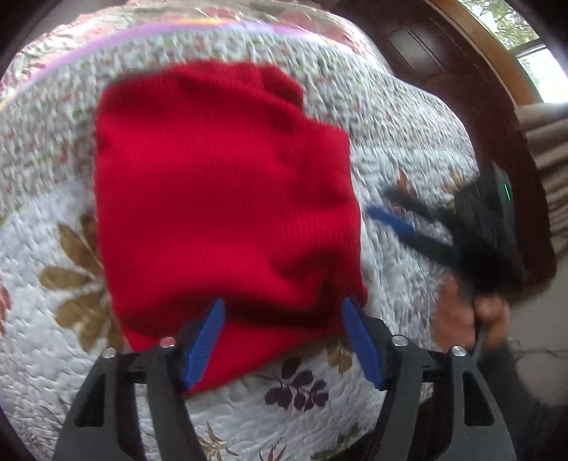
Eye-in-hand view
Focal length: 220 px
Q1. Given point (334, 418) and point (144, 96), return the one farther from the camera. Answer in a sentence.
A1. For point (334, 418) versus point (144, 96), the deeper object is point (334, 418).

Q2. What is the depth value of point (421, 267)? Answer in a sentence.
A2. Point (421, 267) sits 9.7 in from the camera.

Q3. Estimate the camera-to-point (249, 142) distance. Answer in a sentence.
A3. Point (249, 142) sits 5.6 in from the camera.

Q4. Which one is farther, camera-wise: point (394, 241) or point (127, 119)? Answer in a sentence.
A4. Between point (394, 241) and point (127, 119), the one lying at greater depth is point (394, 241).

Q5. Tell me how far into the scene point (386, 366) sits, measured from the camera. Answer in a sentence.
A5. The z-distance from the camera to point (386, 366) is 2.5 in.

